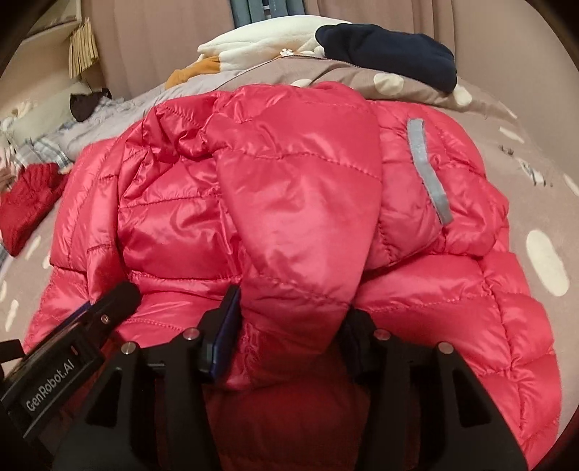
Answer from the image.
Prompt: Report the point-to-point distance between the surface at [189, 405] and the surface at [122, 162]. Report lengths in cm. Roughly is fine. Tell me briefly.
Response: roughly 14 centimetres

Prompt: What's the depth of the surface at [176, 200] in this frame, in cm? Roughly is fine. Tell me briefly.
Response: 11 centimetres or so.

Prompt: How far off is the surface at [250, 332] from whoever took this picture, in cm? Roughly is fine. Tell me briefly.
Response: Approximately 8 centimetres.

